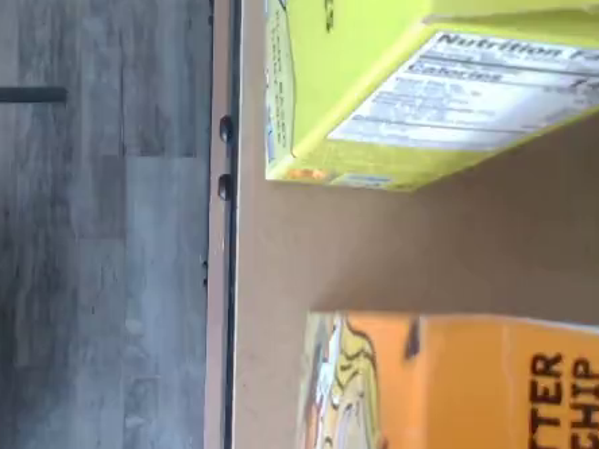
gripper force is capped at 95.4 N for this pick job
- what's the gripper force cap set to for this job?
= it's capped at 95.4 N.
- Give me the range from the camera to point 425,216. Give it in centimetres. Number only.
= 26.4
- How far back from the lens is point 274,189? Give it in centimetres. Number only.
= 25.9
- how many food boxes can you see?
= two boxes
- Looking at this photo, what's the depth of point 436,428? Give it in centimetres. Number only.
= 11.2
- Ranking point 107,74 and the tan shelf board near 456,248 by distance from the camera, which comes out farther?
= point 107,74
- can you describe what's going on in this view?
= the camera is looking at a tan surface with a couple of packaged food boxes on it, both cut off by the frame. off to the left, past the surface's edge, there's a grey wood-look floor with a dark bar poking in from the side.
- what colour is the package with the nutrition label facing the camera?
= it's a yellow-green colour.
